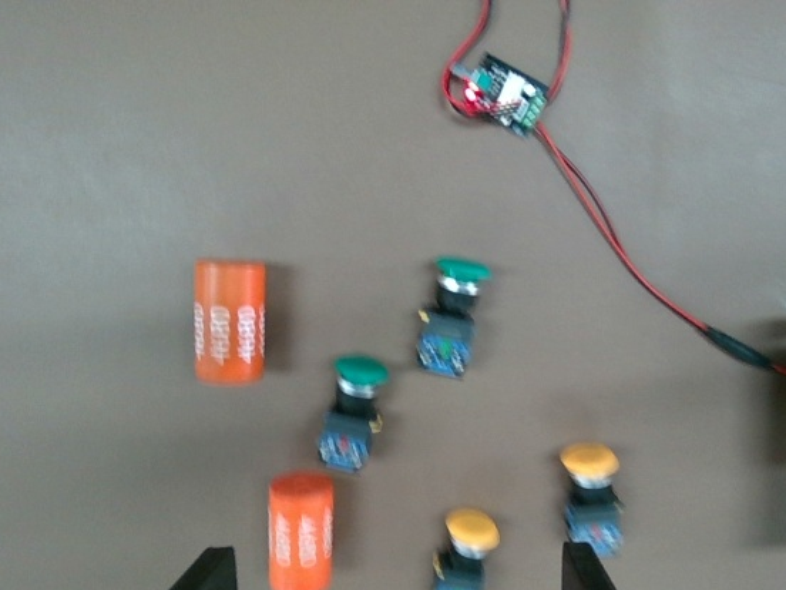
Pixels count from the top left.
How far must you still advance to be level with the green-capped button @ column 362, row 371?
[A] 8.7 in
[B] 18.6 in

A

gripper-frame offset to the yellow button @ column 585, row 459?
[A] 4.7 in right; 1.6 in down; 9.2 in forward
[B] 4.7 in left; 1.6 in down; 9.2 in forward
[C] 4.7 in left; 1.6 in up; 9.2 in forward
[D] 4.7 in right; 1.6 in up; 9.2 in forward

A

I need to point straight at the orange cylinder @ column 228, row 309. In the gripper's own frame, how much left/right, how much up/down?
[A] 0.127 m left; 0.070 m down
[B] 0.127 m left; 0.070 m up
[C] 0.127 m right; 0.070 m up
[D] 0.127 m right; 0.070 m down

B

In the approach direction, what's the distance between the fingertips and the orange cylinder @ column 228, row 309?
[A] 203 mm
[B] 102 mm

A

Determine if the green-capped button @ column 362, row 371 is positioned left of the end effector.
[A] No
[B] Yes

B

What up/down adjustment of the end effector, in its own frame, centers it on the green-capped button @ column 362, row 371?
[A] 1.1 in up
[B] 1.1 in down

A

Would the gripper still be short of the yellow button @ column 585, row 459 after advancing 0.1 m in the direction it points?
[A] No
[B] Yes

B

